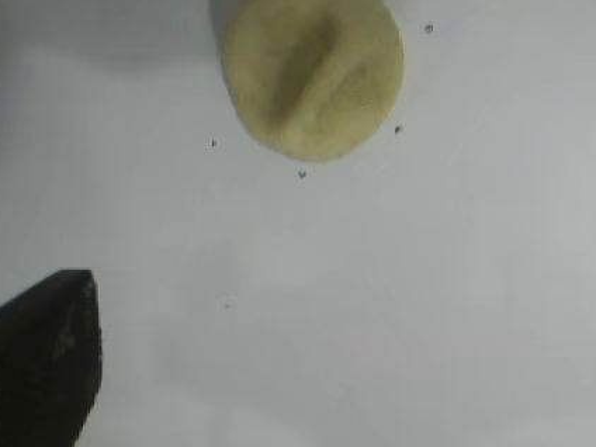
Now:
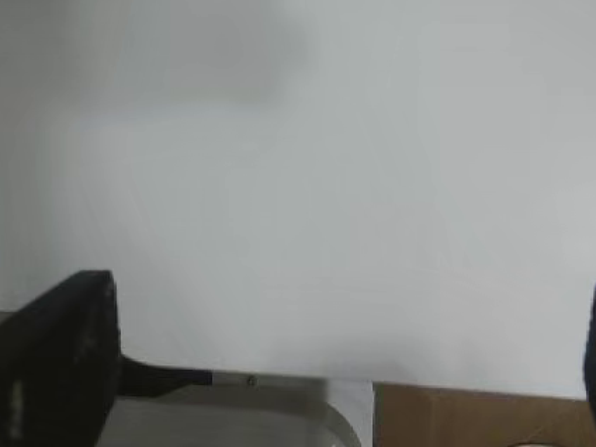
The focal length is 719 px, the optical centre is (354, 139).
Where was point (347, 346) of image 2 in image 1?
out of view
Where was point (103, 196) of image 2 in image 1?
out of view
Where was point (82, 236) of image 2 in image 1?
out of view
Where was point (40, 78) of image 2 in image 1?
out of view
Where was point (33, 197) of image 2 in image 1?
out of view
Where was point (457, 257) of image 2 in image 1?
out of view
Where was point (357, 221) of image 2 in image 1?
out of view
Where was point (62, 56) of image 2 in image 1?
out of view
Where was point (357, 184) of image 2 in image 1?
out of view
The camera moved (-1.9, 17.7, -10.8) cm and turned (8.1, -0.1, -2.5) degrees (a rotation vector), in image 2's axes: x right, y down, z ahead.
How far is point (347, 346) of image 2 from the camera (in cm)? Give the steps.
In image 1: out of view, so can't triangulate
Depth by eye ≈ 35.1 cm
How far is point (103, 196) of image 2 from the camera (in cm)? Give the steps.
In image 1: out of view, so can't triangulate
Depth by eye ≈ 36.1 cm
